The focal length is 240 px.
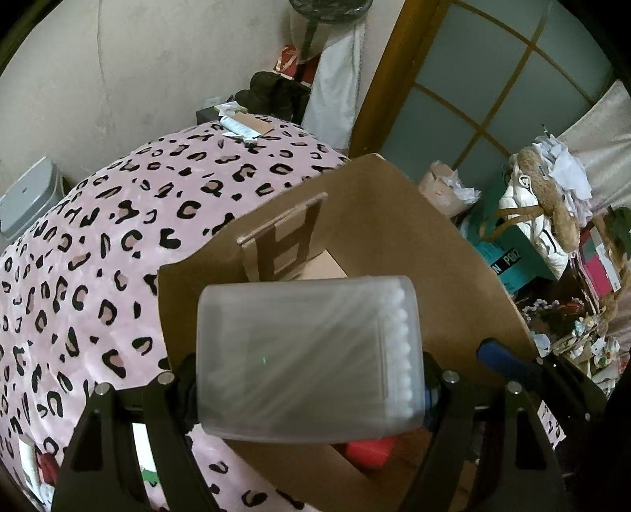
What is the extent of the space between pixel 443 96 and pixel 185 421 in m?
1.30

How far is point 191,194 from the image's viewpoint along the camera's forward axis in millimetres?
312

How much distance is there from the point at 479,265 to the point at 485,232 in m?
0.70

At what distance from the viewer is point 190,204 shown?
302 millimetres

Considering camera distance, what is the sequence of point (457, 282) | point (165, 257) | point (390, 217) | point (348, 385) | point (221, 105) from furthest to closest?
point (221, 105) → point (165, 257) → point (390, 217) → point (457, 282) → point (348, 385)

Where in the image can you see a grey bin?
(28, 197)

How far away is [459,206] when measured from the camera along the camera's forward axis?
80.2cm

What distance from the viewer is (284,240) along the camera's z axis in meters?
0.16

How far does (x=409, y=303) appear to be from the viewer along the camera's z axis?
0.259 ft

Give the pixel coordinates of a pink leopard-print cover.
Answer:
(99,236)

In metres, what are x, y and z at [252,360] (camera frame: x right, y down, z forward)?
(-0.018, 0.031, 0.073)

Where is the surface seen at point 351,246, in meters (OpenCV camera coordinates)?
(0.042, -0.017, 0.237)

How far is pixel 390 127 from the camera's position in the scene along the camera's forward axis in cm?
110.1

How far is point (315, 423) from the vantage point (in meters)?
0.07

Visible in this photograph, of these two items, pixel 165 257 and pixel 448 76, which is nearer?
pixel 165 257

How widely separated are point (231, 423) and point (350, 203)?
18.0cm

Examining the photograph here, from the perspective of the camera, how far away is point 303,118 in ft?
3.34

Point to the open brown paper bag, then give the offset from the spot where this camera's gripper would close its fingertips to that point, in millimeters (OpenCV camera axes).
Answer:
(394, 221), offset (65, -67, 45)

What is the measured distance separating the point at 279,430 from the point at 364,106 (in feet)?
4.09
